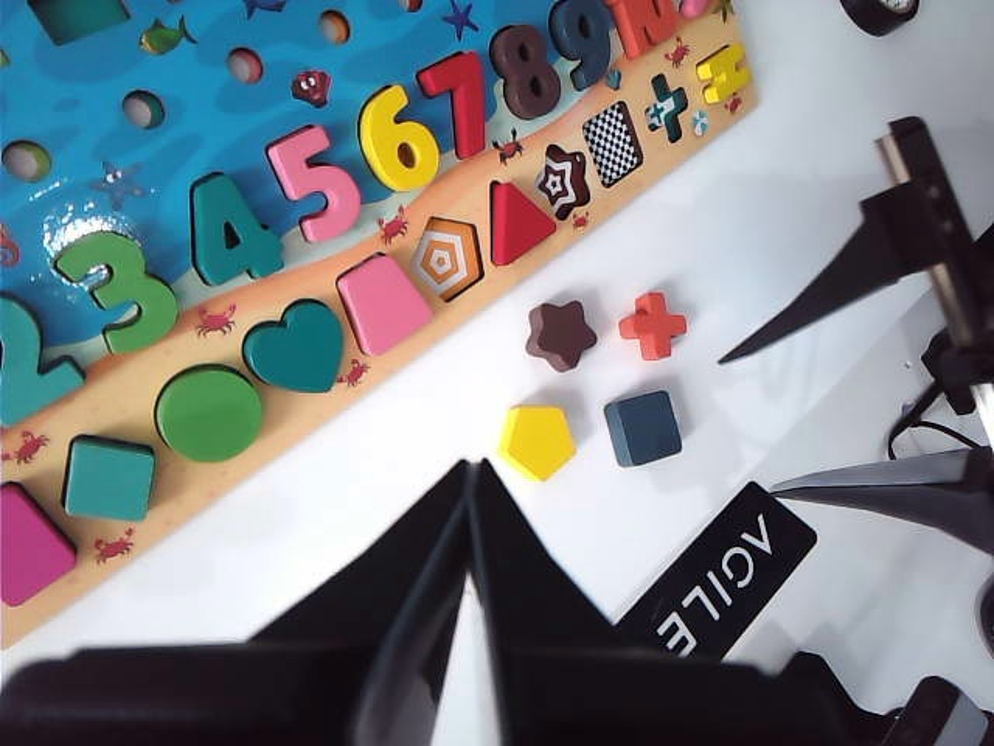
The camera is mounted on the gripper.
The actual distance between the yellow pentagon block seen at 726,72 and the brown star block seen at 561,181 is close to 13.2 cm.
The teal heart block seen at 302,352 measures 3.6 cm across.
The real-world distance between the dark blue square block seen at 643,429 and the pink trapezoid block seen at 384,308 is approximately 14.1 cm.
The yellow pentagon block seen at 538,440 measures 3.4 cm across.
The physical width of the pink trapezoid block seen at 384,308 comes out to 3.0 cm.
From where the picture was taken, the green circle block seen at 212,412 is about 25.4 cm away.
